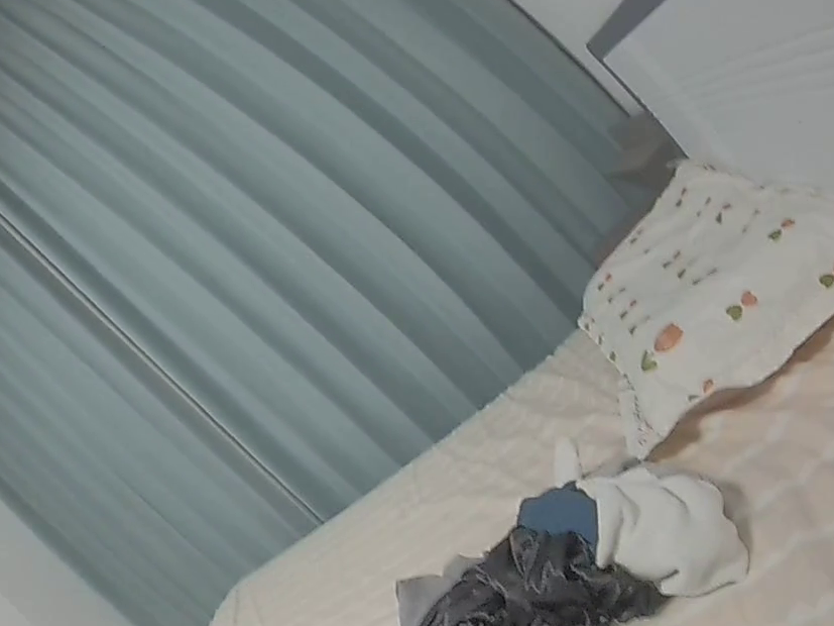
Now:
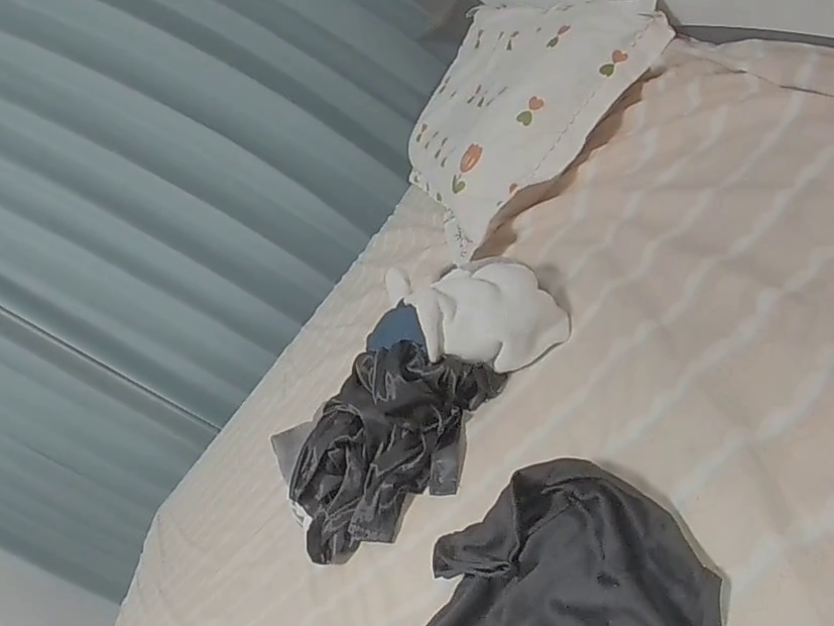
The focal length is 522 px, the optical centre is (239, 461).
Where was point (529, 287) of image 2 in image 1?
[716, 512]
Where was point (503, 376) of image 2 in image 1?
[666, 598]
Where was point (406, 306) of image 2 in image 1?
[579, 492]
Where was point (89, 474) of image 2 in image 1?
[177, 525]
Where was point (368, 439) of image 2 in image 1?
[506, 622]
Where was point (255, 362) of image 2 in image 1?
[375, 466]
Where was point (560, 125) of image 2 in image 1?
[769, 329]
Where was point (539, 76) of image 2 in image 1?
[755, 269]
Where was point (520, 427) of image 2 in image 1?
out of view
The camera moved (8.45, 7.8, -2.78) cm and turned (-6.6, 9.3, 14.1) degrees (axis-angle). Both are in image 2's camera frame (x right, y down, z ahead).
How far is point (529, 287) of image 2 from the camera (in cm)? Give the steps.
In image 1: (716, 512)
Lens distortion: too large to triangulate
Depth ≈ 48.5 cm
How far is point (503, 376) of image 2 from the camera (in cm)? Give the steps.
In image 1: (666, 598)
Lens distortion: too large to triangulate
Depth ≈ 53.8 cm
